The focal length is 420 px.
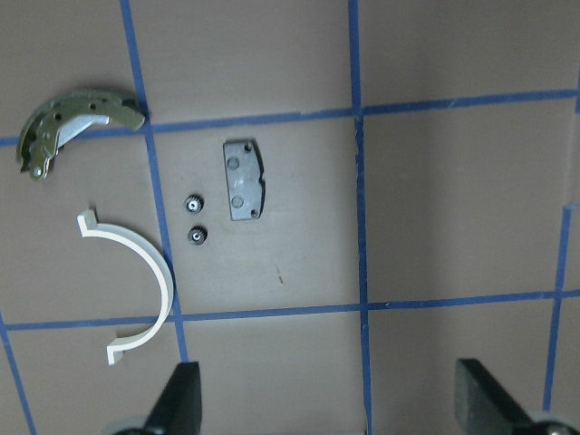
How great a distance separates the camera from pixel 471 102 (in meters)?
0.455

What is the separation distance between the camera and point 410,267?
48.7cm

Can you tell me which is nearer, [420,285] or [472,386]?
[472,386]

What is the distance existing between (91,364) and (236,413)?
19.0 centimetres

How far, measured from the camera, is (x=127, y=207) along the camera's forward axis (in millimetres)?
490

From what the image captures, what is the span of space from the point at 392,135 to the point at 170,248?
0.286m

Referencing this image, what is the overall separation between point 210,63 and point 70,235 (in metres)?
0.259

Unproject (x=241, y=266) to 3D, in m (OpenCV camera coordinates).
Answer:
(-0.060, 0.056, 0.495)

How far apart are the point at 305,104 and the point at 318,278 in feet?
0.654

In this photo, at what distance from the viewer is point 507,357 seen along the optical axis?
49.7cm

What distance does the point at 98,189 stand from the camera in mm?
488

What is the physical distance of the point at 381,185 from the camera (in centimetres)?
47.5

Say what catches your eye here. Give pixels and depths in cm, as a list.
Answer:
- gears [193,204]: 48.0 cm

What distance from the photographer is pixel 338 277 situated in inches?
19.40

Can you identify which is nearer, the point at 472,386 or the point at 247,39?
the point at 472,386

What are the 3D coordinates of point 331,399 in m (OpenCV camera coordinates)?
(0.047, 0.220, 0.514)

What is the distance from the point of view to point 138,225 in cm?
49.2
